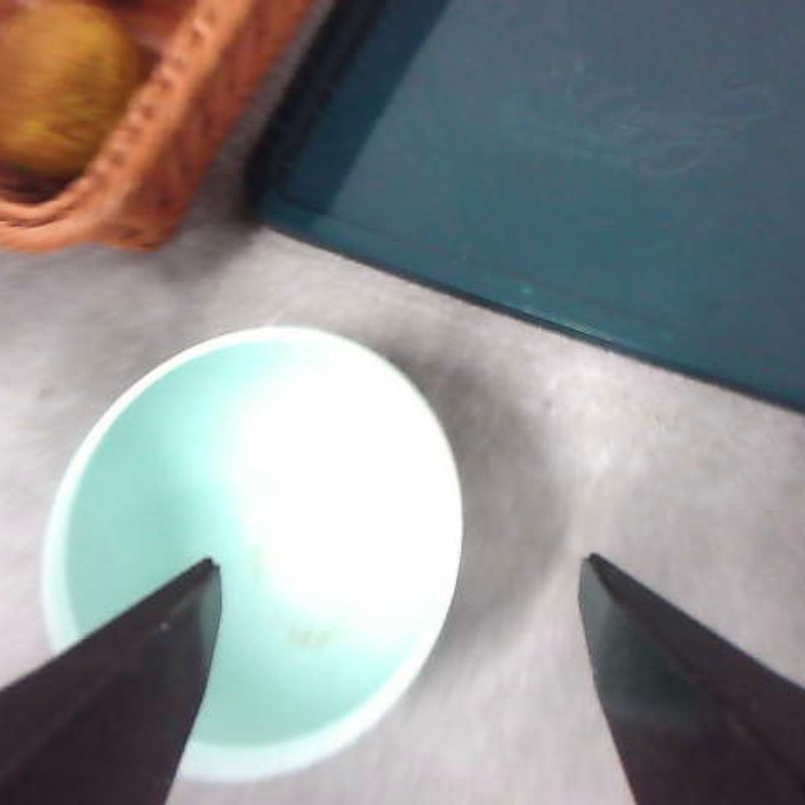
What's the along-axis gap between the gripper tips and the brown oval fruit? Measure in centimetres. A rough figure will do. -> Around 22cm.
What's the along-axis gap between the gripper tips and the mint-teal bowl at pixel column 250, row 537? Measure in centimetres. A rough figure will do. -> Around 12cm.
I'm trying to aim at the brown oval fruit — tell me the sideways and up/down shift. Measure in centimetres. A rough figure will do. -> 14cm to the left; 8cm up.
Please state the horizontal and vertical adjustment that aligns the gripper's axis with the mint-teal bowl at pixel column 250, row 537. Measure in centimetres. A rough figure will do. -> 5cm to the left; 7cm down.
